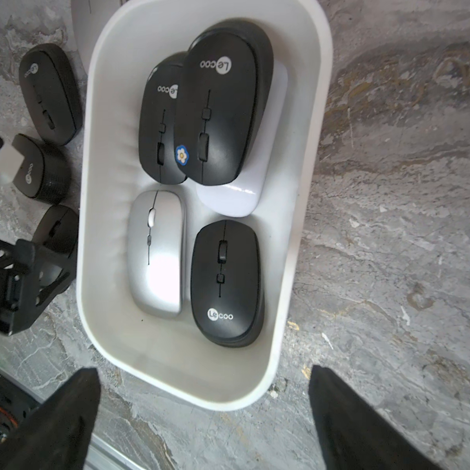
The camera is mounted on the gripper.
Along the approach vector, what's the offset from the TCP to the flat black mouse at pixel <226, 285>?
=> 100 mm.
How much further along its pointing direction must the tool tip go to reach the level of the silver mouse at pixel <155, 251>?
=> 132 mm.
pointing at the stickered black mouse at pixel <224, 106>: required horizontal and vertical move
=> Right 9 mm, then up 80 mm.
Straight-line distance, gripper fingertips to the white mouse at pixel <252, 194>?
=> 134 mm.
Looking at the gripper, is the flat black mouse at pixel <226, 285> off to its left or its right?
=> Right.
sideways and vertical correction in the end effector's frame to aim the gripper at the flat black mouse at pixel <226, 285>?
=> Right 13 mm, then down 36 mm.
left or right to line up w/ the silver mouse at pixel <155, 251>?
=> Left.
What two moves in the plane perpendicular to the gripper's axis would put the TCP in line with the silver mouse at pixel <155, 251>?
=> Left 45 mm, then down 28 mm.
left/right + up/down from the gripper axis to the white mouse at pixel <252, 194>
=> Right 33 mm, then up 22 mm.
